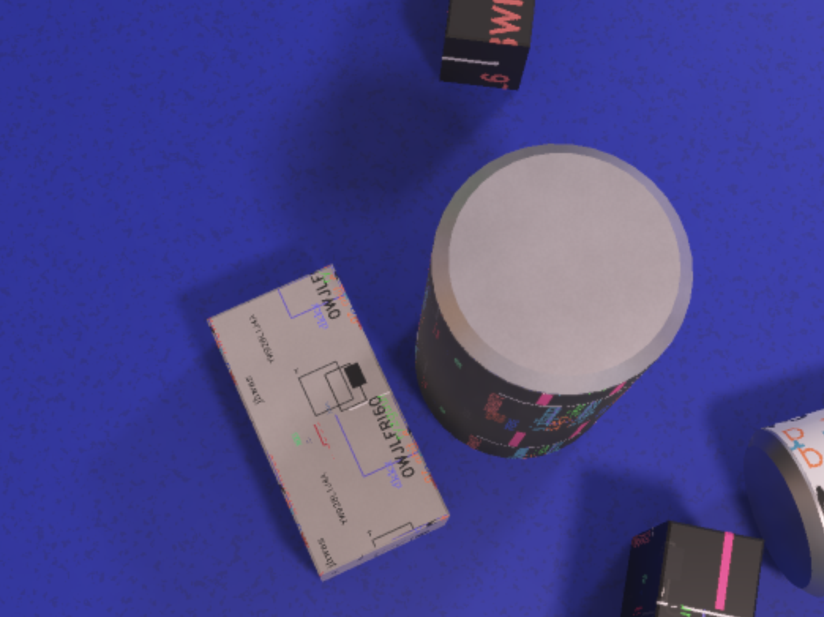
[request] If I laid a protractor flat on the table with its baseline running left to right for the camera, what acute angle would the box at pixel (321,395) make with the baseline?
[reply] 65°.
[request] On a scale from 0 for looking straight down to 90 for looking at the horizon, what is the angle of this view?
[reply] 14°.
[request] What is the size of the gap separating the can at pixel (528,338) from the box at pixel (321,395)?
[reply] 0.011m.
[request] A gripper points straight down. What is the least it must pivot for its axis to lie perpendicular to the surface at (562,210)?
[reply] 0°.
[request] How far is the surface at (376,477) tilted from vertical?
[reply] 90°.
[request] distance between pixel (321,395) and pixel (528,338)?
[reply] 0.104m.
